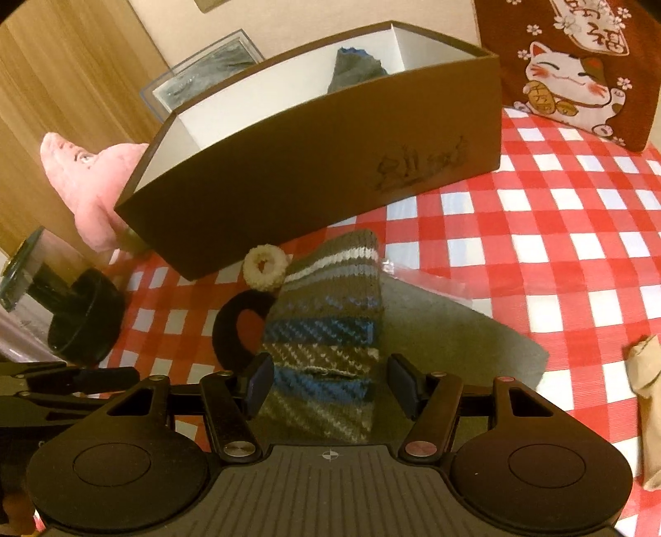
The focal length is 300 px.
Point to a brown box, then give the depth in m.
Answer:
[322, 181], 0.241 m

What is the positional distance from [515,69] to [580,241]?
23.0cm

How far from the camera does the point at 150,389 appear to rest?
0.259 feet

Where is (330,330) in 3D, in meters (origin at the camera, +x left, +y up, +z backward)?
(0.000, -0.024, -0.164)

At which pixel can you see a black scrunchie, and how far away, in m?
(235, 330), 0.248 m

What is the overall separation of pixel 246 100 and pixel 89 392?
15.98 inches

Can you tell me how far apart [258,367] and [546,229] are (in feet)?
0.781

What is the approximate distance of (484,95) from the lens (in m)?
0.189

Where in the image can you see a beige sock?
[649,396]

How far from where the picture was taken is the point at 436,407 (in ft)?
0.245

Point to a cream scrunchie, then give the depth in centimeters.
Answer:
(264, 266), 27.0 centimeters

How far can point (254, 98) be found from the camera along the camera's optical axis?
0.374 m

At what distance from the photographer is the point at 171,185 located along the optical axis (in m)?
0.213

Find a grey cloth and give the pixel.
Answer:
[446, 330]

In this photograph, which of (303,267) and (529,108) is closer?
(303,267)

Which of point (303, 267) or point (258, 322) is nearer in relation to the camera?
point (303, 267)

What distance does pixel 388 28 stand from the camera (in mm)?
312

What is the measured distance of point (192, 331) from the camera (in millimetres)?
275

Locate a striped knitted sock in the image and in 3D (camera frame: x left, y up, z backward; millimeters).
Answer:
(326, 330), at (2, -24, -166)

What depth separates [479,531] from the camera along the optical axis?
3.3cm

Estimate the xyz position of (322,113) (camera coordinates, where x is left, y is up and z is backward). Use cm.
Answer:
(0.5, 12.0, -19.2)

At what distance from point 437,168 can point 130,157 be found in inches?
14.13

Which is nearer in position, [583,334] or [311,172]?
[583,334]
